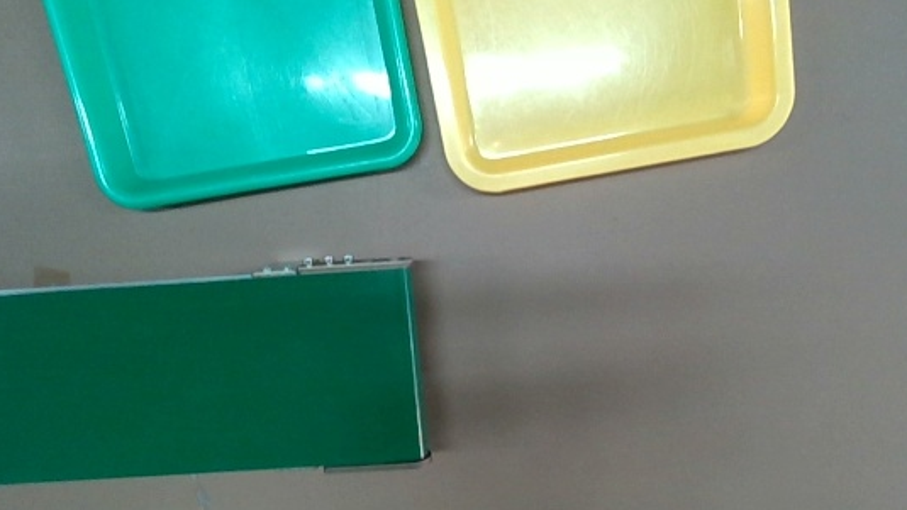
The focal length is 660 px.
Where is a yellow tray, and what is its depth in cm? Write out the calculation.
Pixel: (599, 44)
Edge pixels: (428, 56), (788, 33)
Apparent size = sqrt((788 - 428)^2 + (56 - 33)^2) = 361 px
True size: about 26.4 cm
Depth = focal length * true size / apparent size = 660 * 26.4 / 361 = 48.3 cm
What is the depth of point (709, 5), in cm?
49.5
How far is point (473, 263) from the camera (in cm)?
54.1
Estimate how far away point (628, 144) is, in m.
0.505
